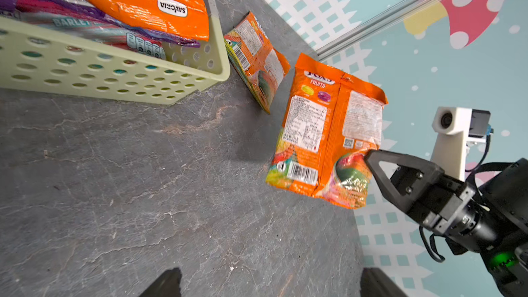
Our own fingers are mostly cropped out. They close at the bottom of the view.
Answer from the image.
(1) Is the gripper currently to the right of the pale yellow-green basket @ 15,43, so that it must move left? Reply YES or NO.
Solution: YES.
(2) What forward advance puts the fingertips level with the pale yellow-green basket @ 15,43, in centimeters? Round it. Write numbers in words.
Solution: Six centimetres.
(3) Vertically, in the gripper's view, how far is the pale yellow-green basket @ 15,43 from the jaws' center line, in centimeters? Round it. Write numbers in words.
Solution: Eight centimetres up.
